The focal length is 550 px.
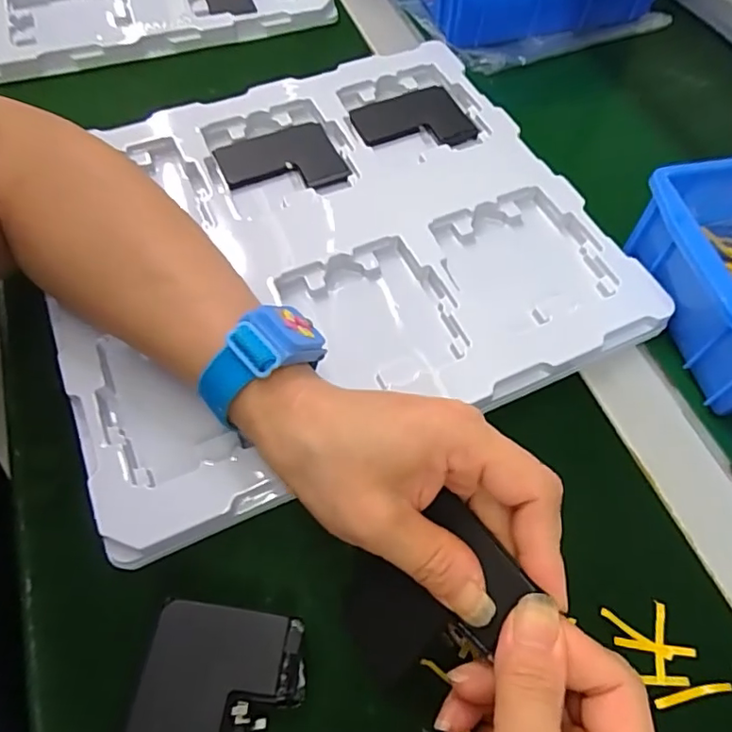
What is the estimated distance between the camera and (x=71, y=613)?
24.6cm

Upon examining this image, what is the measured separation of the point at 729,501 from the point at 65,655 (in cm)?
32.5

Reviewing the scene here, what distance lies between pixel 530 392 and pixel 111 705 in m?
0.24

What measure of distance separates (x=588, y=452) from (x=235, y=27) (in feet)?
1.37

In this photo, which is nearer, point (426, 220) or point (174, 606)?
point (174, 606)

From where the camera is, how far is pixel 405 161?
37.1 cm

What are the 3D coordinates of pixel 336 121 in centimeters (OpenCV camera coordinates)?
(-2.1, -17.0, 38.2)

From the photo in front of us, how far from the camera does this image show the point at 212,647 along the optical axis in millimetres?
227

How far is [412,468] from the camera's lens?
0.650 ft

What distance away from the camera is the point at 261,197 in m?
0.36

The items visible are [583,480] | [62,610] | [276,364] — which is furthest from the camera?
[583,480]

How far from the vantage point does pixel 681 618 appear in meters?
0.25

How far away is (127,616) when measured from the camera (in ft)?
0.81

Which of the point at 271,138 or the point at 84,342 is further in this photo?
the point at 271,138

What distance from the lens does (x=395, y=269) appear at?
33.6cm

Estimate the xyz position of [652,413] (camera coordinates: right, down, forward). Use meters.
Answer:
(0.159, 0.026, 0.305)

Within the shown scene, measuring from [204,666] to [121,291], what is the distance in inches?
6.46

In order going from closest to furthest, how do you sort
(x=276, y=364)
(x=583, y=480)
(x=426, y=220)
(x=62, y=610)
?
(x=276, y=364)
(x=62, y=610)
(x=583, y=480)
(x=426, y=220)

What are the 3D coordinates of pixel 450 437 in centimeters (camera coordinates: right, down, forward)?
(3.0, 2.5, 19.6)

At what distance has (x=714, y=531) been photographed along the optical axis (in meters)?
0.27

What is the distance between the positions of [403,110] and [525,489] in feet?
1.04

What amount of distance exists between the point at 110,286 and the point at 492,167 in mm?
248
